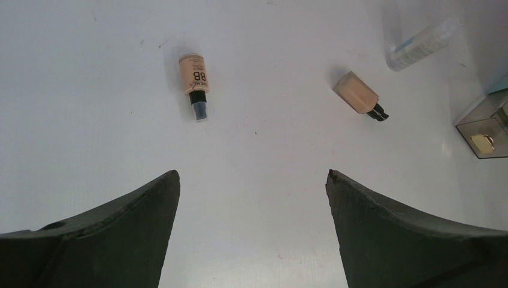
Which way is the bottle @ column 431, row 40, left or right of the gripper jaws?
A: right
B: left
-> A
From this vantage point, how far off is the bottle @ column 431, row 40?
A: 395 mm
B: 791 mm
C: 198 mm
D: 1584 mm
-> A
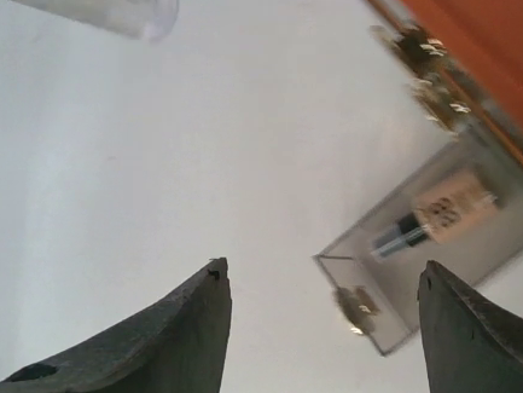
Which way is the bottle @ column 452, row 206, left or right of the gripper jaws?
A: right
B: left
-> A
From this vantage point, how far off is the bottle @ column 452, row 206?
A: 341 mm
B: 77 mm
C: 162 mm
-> A
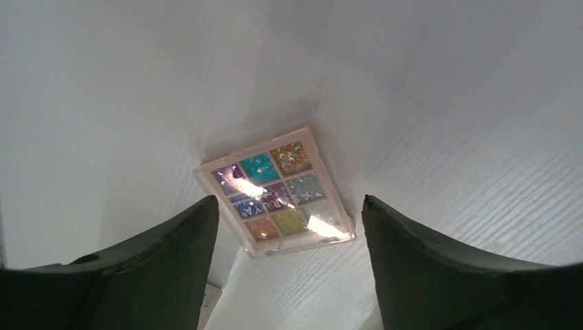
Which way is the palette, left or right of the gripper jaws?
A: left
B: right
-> A
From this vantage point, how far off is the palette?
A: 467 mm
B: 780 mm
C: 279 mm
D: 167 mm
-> D
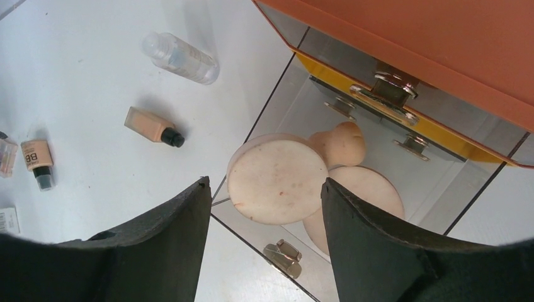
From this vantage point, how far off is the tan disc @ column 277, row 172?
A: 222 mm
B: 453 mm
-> A
